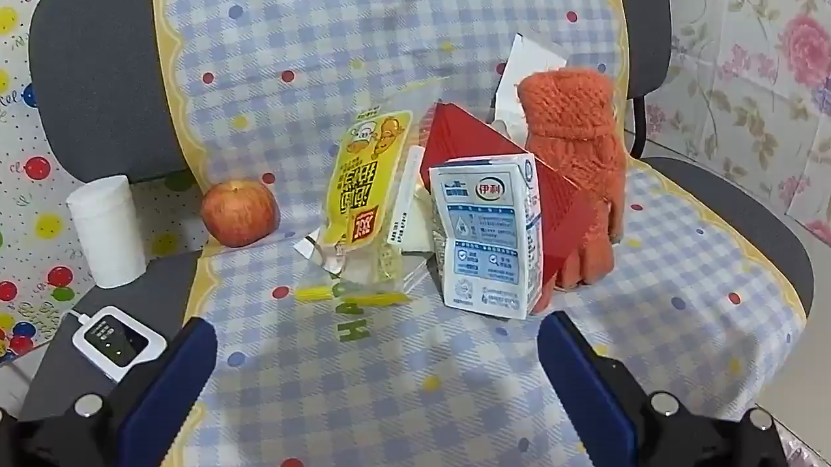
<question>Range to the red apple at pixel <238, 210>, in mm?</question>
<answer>393</answer>
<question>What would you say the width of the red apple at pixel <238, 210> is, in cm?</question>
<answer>7.8</answer>
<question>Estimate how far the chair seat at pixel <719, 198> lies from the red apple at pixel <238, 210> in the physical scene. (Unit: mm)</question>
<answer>581</answer>
